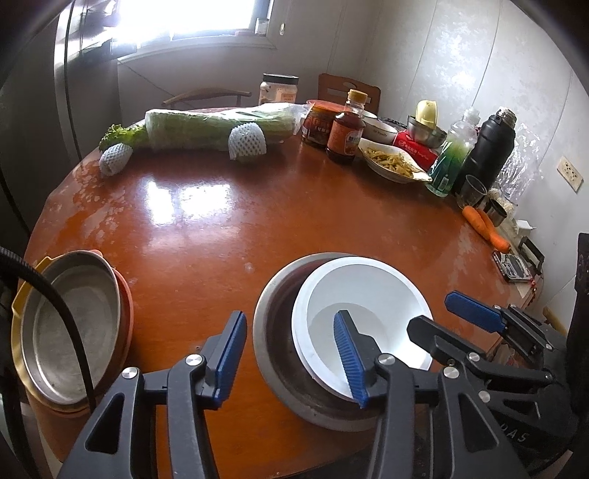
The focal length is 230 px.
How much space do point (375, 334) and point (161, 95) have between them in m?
1.454

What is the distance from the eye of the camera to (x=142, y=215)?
0.247 m

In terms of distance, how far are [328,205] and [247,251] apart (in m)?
0.145

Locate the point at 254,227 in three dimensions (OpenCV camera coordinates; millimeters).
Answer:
(-45, -36, 265)

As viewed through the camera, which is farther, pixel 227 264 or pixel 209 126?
pixel 209 126

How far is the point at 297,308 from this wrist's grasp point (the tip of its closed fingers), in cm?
1.0

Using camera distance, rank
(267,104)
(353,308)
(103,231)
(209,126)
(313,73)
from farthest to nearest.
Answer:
1. (313,73)
2. (267,104)
3. (209,126)
4. (103,231)
5. (353,308)

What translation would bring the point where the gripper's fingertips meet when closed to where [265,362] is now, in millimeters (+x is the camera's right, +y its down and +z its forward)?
(-17, 31, 1)

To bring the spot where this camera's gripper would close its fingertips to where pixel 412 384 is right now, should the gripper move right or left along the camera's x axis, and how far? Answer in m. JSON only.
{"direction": "right", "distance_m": 0.041}

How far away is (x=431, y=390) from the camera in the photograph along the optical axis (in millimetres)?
61

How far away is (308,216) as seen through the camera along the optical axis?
0.296 metres

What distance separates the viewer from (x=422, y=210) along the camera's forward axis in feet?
1.223

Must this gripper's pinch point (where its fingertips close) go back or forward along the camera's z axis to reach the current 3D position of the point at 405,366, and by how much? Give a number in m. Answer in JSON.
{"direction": "back", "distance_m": 0.060}

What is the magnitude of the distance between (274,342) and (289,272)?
56mm

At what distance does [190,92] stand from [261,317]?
132.9 centimetres

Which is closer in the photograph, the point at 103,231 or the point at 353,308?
the point at 353,308

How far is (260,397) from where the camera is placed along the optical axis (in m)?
0.152

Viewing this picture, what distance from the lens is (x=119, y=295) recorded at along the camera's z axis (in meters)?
0.130

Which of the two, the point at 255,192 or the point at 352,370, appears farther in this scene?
the point at 255,192

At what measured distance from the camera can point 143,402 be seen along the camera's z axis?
2.20 inches

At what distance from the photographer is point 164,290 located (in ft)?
0.632

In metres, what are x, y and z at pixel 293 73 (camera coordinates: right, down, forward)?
(0.009, -1.124, 1.042)

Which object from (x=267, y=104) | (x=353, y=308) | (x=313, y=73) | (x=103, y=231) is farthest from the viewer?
(x=313, y=73)

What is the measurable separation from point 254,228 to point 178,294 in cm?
11.7

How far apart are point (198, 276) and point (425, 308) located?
0.207 m

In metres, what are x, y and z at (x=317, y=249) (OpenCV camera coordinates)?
(0.029, -0.009, 0.261)

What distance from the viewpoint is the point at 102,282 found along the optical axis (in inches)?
5.78
